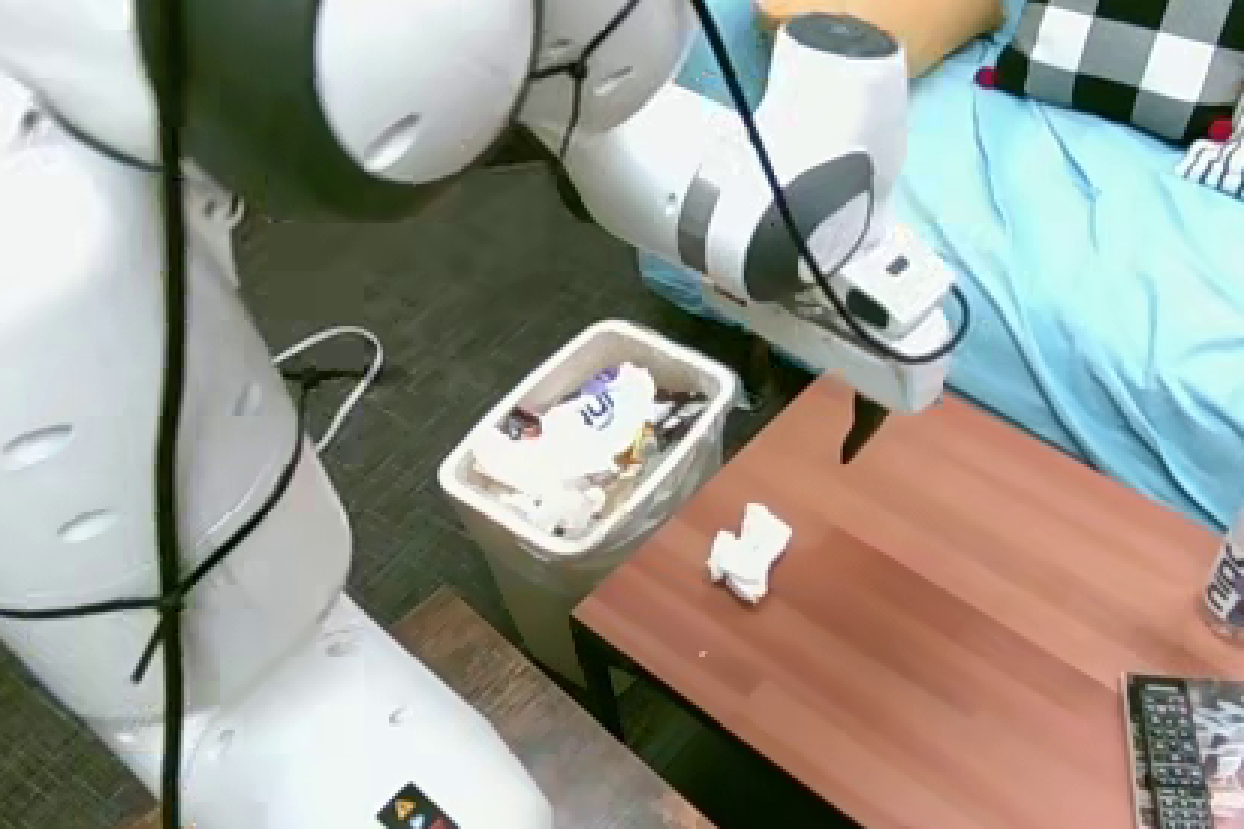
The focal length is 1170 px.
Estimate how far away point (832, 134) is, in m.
0.655
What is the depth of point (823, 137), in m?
0.651
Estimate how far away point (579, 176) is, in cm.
67.4
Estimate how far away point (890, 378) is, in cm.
79.6
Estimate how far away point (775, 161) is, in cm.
63.6
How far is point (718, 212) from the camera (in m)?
0.638
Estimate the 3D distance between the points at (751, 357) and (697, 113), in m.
0.269
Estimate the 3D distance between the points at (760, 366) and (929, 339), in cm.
17.1
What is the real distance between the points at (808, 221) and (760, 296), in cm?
5.4
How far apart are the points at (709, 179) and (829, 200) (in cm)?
6.7
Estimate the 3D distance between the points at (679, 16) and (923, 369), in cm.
37.0
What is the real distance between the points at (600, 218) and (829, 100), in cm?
15.2
